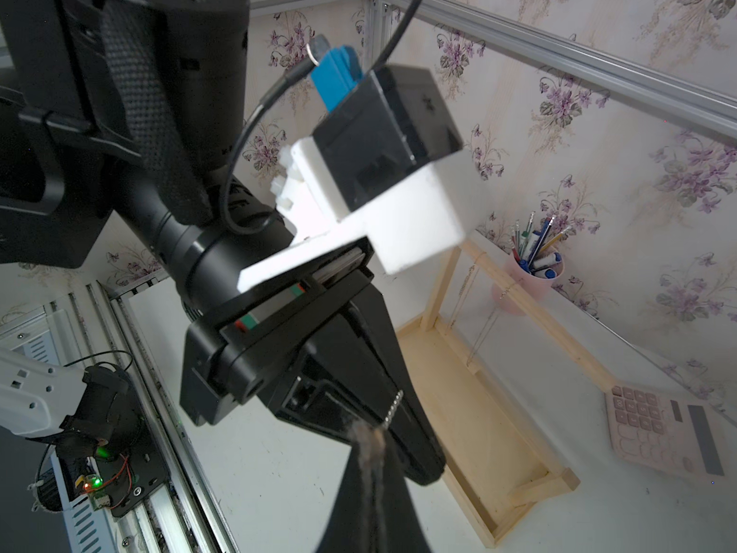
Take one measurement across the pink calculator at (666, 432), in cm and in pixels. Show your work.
Actual size ≈ 12.6 cm
Opposite edges: (657, 468), (676, 395)
Size in pixels = √((676 - 657)² + (468 - 395)²) = 75 px
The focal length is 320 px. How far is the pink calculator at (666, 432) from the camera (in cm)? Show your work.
Distance from the camera = focal length · actual size / size in pixels = 320 · 12.6 / 75 = 53.8 cm
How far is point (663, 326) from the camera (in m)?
0.591
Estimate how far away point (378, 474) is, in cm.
7.6
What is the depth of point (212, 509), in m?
0.442
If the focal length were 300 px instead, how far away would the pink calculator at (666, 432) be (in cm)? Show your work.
Distance from the camera = focal length · actual size / size in pixels = 300 · 12.6 / 75 = 50.4 cm
